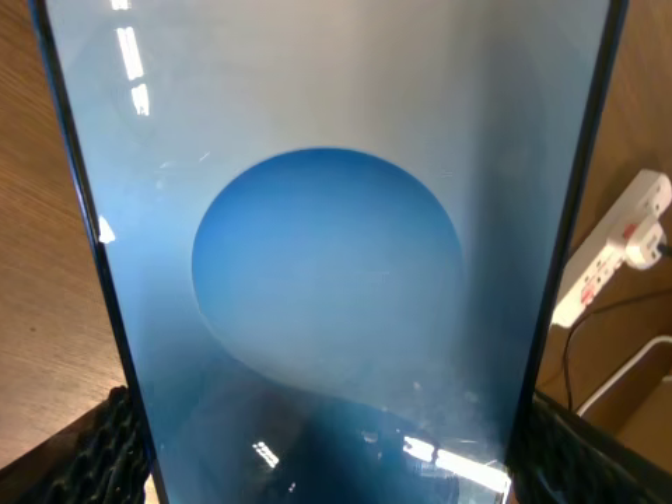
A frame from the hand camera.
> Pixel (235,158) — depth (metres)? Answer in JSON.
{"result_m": 0.075}
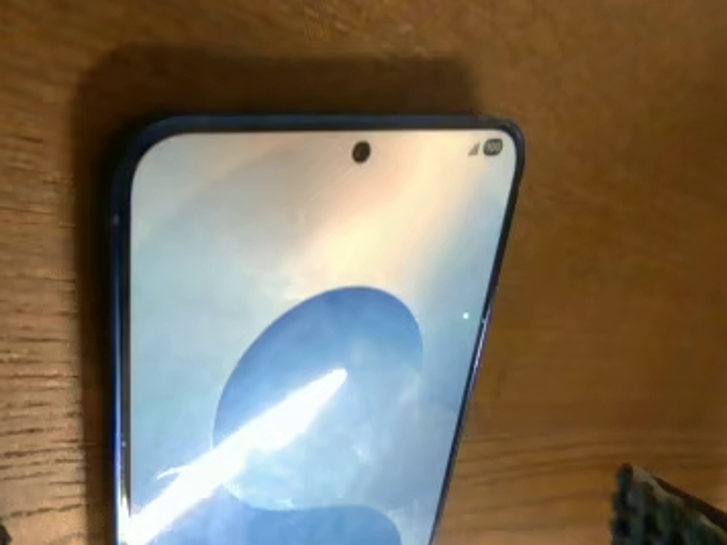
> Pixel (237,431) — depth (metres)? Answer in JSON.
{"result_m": 0.105}
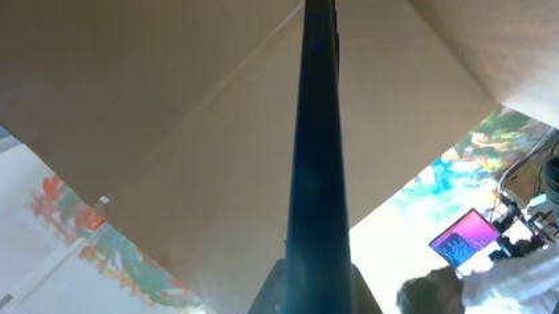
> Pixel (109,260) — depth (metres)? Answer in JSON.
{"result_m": 2.667}
